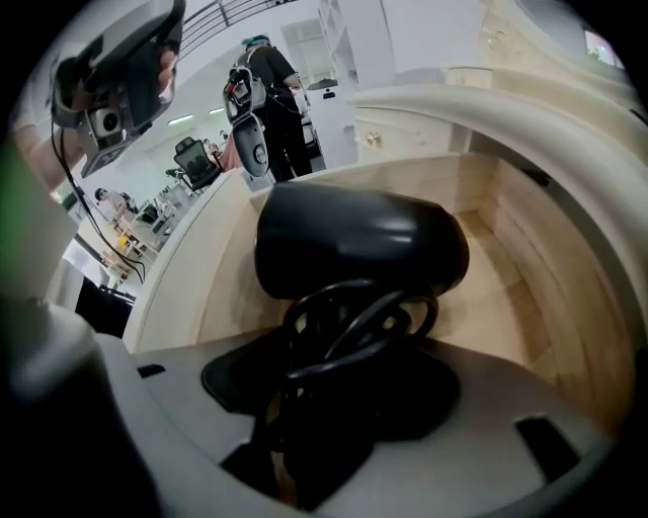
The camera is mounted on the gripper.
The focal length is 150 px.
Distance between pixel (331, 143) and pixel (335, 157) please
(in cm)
10.7 cm.
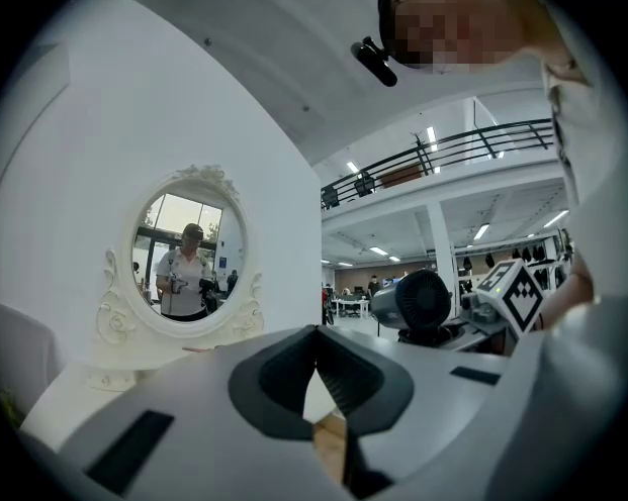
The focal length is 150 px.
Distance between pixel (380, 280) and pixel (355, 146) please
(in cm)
461.3 cm.
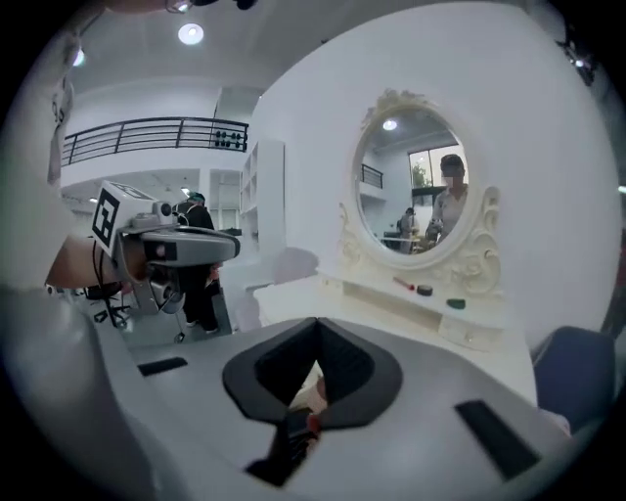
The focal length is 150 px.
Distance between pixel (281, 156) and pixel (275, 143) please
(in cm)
14.8 cm.
